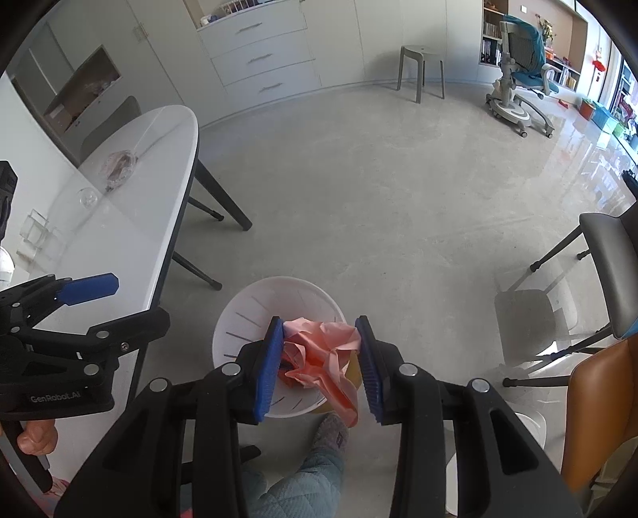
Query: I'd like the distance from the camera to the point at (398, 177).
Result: Approximately 117.1 centimeters.
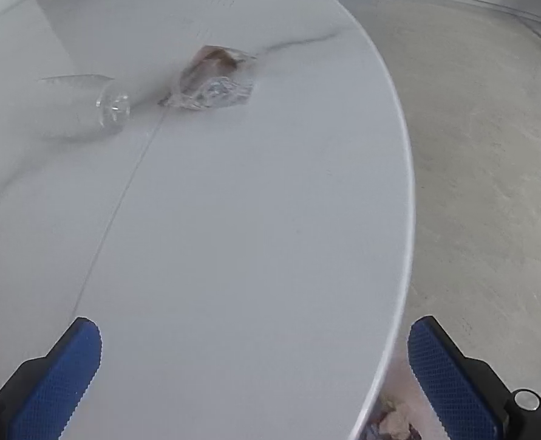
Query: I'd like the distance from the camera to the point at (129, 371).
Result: Approximately 24.2 centimeters.
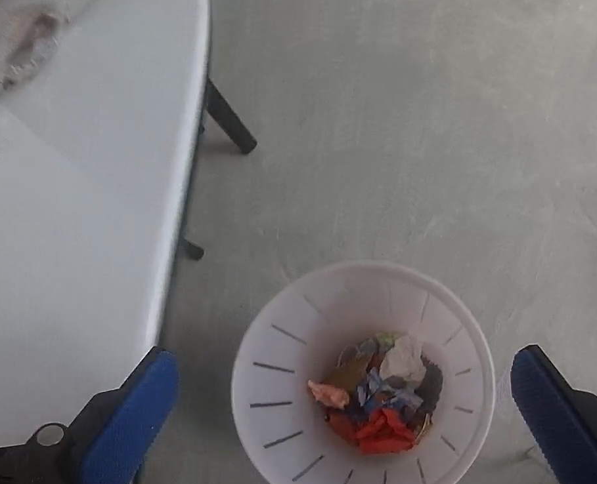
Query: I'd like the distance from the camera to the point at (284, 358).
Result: Approximately 45.8 centimeters.
